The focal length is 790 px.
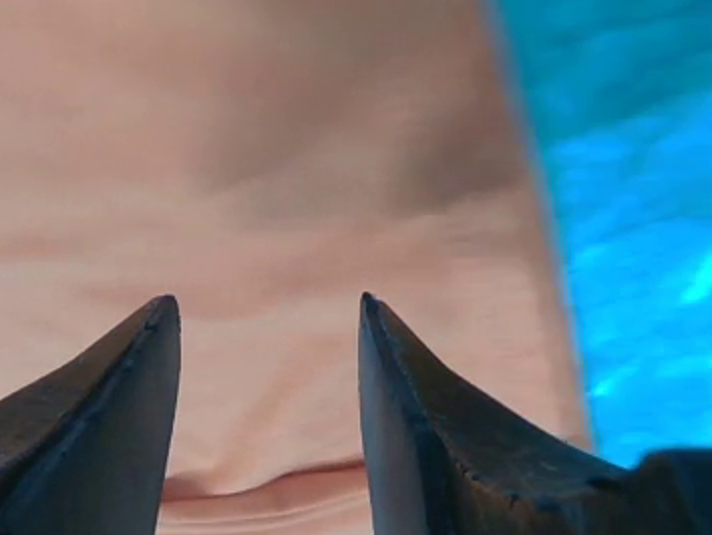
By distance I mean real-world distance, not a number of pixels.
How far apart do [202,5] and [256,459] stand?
16.7cm

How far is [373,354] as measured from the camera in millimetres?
123

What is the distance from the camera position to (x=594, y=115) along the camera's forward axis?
140 mm

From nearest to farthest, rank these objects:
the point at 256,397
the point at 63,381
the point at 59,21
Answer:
the point at 63,381 → the point at 59,21 → the point at 256,397

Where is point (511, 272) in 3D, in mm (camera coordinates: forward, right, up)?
(176, 34, -1)

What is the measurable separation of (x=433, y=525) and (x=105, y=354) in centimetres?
6.0

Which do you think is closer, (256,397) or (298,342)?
(298,342)

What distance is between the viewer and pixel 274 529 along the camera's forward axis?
28.4 cm

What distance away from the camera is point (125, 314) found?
19.6 cm

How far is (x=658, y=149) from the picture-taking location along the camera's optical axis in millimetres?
146

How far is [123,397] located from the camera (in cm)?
10.4

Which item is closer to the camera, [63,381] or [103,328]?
[63,381]

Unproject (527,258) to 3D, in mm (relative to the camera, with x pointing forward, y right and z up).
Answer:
(172, 36, 2)

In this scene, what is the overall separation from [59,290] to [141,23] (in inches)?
3.39

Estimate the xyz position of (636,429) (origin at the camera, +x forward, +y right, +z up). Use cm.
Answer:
(22.7, 7.7, -4.4)

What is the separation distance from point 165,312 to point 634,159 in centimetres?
8.9

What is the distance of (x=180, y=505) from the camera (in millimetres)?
276

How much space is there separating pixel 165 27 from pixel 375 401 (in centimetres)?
7.0

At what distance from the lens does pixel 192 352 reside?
0.209m

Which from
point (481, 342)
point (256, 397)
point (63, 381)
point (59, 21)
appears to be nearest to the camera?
point (63, 381)

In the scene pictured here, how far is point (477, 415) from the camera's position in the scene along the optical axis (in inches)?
3.66

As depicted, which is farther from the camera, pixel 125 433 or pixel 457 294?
pixel 457 294

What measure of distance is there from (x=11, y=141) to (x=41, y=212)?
0.068ft
